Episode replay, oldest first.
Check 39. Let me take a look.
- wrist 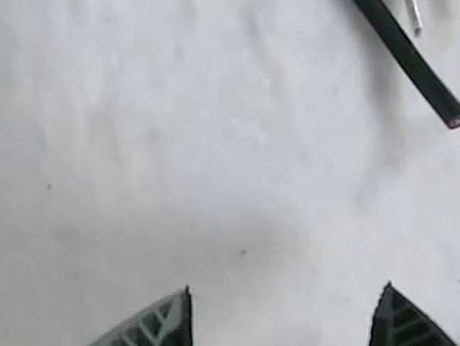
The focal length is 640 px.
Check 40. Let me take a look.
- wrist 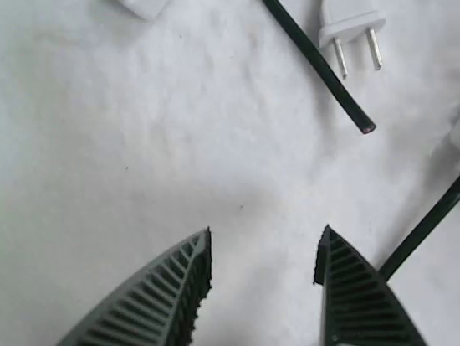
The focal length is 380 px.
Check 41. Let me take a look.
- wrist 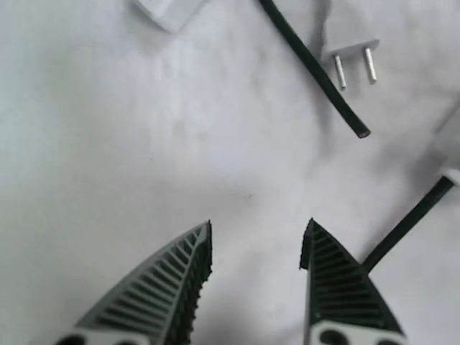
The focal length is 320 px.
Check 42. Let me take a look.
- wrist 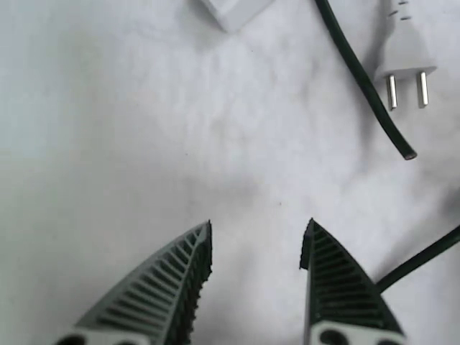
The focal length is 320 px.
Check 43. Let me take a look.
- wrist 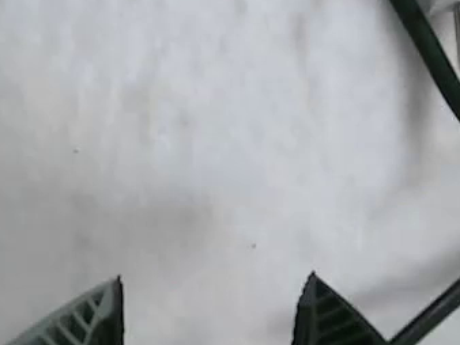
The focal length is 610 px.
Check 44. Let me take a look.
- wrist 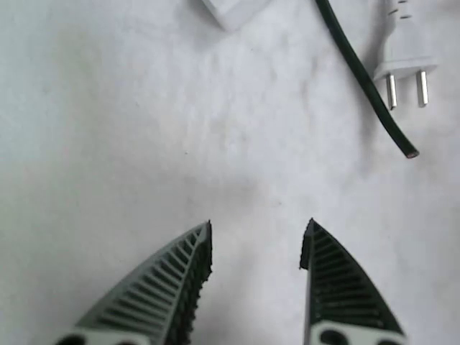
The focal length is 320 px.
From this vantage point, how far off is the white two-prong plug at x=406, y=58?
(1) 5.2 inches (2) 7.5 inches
1
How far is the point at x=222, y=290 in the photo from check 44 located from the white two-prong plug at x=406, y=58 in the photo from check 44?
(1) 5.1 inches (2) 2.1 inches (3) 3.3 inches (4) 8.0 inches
1
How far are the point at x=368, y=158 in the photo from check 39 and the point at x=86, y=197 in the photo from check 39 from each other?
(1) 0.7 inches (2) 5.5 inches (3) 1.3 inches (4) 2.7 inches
4
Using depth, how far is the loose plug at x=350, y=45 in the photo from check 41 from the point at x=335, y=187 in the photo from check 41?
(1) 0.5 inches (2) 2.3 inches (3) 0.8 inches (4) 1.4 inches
2
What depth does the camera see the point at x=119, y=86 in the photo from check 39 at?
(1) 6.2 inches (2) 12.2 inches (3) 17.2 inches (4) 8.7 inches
1
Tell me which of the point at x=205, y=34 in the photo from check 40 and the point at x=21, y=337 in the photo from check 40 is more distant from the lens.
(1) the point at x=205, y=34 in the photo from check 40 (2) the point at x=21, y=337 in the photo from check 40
2
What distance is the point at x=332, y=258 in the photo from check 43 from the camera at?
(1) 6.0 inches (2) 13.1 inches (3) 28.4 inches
1
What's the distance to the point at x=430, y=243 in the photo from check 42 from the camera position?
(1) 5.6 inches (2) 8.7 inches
1
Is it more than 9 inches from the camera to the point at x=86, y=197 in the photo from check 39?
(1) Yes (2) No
2
